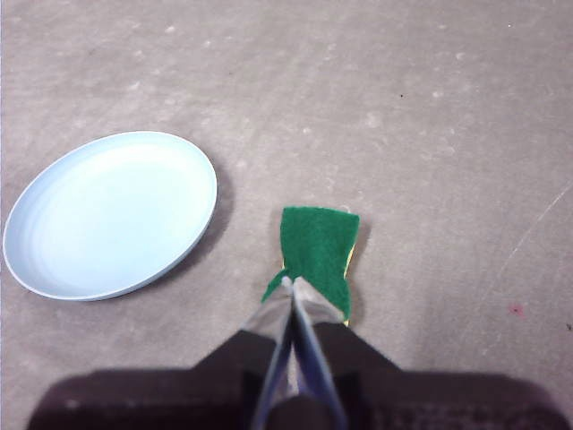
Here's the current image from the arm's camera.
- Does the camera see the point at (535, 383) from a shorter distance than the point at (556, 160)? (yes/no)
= yes
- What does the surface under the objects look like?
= Grey, scuffed and concrete-like
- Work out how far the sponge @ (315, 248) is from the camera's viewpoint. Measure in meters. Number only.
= 0.323
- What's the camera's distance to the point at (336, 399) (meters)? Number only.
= 0.072
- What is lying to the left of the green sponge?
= A pale blue plate
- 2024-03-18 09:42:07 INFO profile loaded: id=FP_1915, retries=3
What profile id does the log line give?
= The profile id is FP_1915.
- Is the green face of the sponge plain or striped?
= Plain
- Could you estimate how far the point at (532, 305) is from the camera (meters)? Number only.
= 0.315
